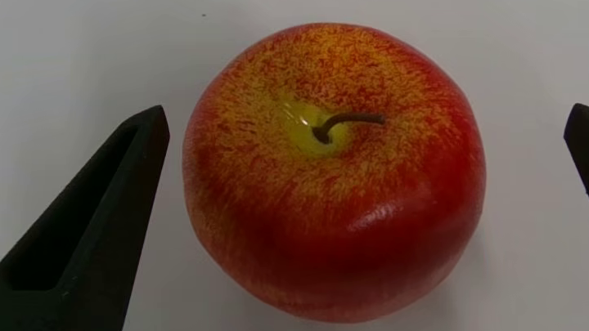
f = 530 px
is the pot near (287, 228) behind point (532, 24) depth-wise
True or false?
I don't see the pot anywhere in the frame.
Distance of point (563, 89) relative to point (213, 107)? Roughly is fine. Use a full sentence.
The distance of point (213, 107) from point (563, 89) is about 148 mm.
